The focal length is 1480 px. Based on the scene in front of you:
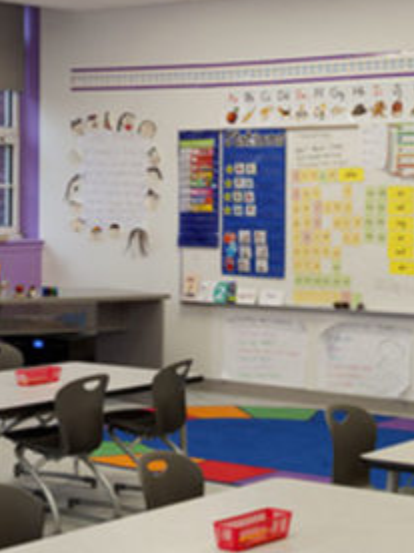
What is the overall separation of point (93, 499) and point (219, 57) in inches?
176

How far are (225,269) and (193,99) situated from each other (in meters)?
1.25

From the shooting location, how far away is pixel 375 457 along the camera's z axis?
505 centimetres

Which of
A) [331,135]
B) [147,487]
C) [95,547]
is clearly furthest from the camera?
[331,135]

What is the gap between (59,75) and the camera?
457 inches

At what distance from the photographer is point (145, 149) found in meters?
11.1

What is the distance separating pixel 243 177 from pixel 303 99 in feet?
2.32

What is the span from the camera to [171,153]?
11.0m

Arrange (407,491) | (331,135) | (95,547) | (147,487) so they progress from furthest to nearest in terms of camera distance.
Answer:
1. (331,135)
2. (407,491)
3. (147,487)
4. (95,547)

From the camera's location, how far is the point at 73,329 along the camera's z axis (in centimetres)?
1061

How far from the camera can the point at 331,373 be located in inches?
404

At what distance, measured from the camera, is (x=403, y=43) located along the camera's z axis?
32.1ft

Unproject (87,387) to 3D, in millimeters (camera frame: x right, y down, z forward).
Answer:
(-525, 485, 6481)

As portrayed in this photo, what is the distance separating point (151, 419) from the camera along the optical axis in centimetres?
705

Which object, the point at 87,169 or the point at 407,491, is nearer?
the point at 407,491

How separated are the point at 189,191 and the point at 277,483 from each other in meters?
6.36

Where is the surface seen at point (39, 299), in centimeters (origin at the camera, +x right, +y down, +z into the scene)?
(-116, 16, 1021)

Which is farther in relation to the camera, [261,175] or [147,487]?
[261,175]

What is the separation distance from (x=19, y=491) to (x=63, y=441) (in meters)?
2.30

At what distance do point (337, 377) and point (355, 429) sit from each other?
15.1 ft

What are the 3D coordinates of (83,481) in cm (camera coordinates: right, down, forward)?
(-64, 106, 759)

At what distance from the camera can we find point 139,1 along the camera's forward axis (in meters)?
10.7

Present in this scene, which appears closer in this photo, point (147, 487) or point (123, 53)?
point (147, 487)
